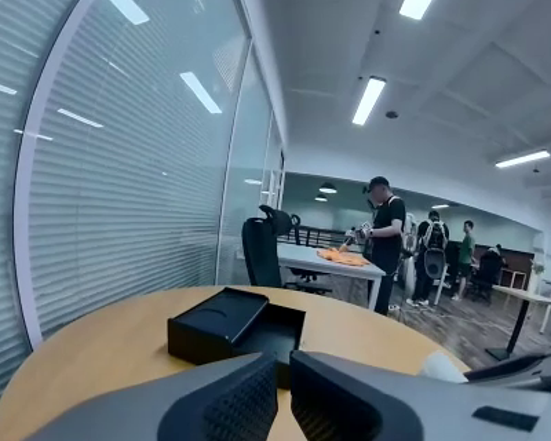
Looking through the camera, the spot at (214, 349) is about 0.31 m away.
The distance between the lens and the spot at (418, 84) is 2.95 m.
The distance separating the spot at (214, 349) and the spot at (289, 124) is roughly 4.55 m.
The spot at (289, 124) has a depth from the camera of 4.25 m.
